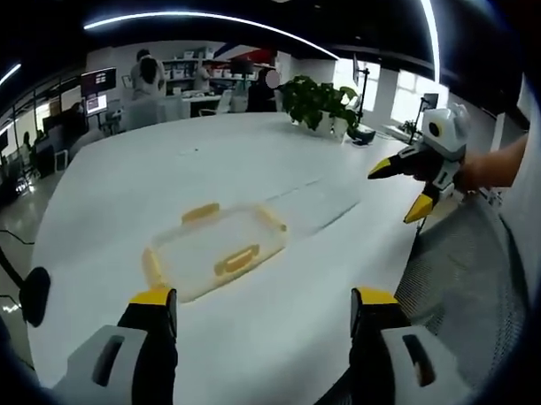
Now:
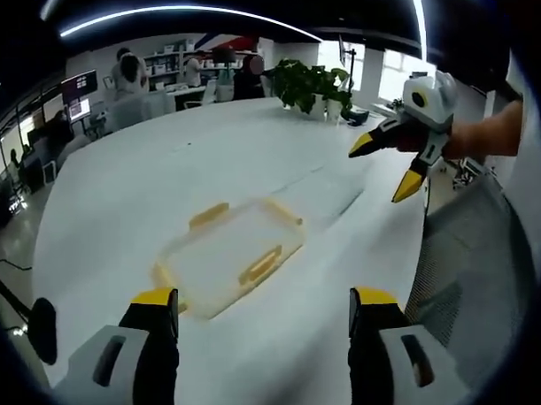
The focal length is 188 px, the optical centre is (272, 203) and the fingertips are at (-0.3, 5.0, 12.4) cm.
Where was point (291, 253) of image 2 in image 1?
[270, 254]
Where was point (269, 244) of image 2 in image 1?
[247, 243]
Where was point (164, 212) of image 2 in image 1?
[162, 207]
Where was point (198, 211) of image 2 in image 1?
[191, 208]
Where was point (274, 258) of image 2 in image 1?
[250, 255]
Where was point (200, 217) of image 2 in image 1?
[192, 213]
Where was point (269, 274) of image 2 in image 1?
[246, 270]
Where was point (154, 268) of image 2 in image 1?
[145, 252]
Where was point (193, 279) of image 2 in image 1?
[178, 266]
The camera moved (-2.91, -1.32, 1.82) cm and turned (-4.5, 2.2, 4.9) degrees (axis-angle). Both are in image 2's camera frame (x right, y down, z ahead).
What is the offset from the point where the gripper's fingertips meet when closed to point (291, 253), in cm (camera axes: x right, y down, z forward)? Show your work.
Same point in image 1: (270, 254)
Lens distortion: small
Without the rotation = (270, 254) rotated by (4.5, -2.2, -4.9) degrees = (267, 239)
Shift in x = 267 - 291 = -24 px
Pixels from centre = 267 - 272 = -5 px
Depth = (focal length × move right - pixels from centre × move ahead) / shift = (188 × (-2.91) - (-5) × 1.82) / (-24) = (-547.08 - (-9.1)) / (-24) = -537.98 / (-24) = 22.4 cm
Right of the camera = (x - centre x) × depth / focal length = (291 - 272) × 22.4 / 188 = 2.3 cm
Down from the camera = (y - centre y) × depth / focal length = (253 - 203) × 22.4 / 188 = 6.0 cm
Offset = (right, down, depth) - fingertips = (2.3, 6.0, 22.4) - (-0.3, 5.0, 12.4) = (2.6, 1.0, 10.0) cm
Would closing now pinch that exact spot? no
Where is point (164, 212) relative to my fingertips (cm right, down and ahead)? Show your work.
Same point in image 1: (162, 207)
Lens distortion: too large to triangulate
Depth by eye ≈ 26.5 cm
Right of the camera ≈ -17.3 cm
Down from the camera ≈ 1.5 cm
Offset = (right, down, depth) - fingertips = (-17.3, 1.5, 26.5) - (-0.3, 5.0, 12.4) = (-17.0, -3.5, 14.1) cm
Would closing now pinch that exact spot? no
